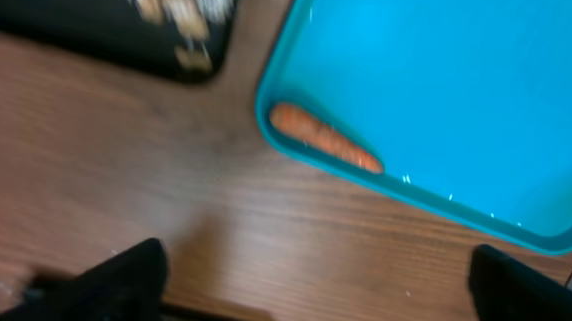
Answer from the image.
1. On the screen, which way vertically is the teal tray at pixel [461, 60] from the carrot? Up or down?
Up
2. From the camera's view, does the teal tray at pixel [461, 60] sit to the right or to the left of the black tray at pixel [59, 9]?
Right
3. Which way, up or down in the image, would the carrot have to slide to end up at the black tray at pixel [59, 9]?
Up
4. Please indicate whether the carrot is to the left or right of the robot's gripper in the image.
Left
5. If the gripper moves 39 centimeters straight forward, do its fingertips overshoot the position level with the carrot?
Yes
